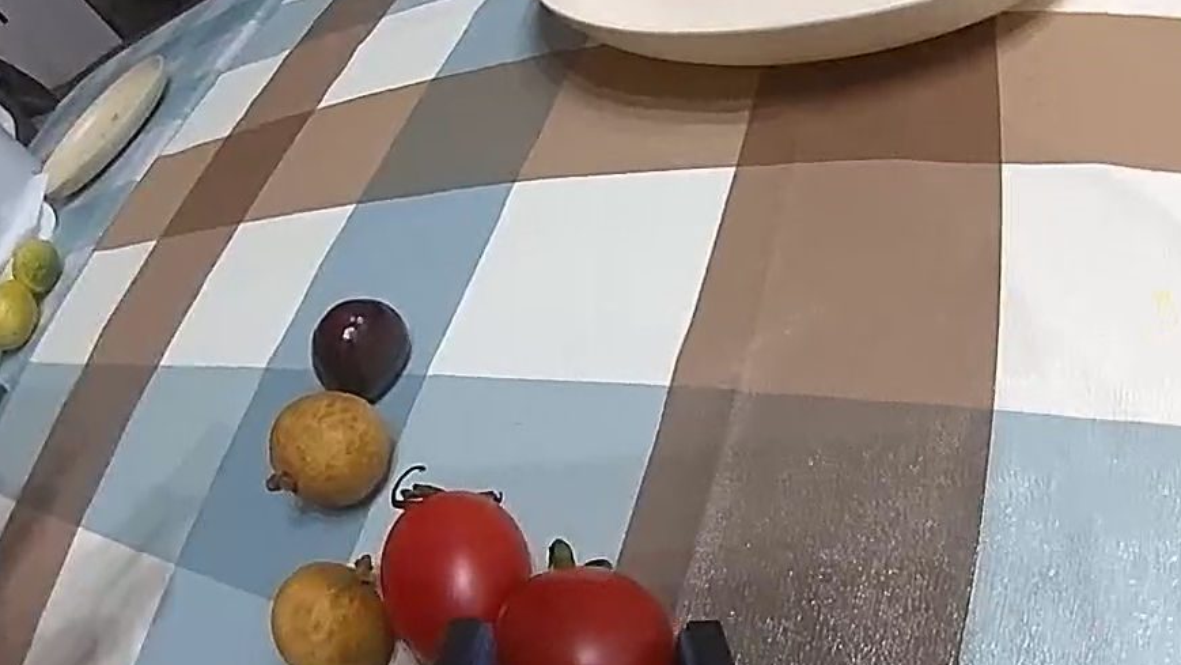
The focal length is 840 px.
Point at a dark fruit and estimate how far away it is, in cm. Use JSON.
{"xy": [356, 346], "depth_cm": 19.4}
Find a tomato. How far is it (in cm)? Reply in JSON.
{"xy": [455, 554], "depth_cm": 14.3}
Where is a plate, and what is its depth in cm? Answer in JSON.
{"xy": [116, 118], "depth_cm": 71.9}
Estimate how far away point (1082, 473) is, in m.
0.125
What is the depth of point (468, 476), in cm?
18.3
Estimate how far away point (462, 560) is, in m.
0.143
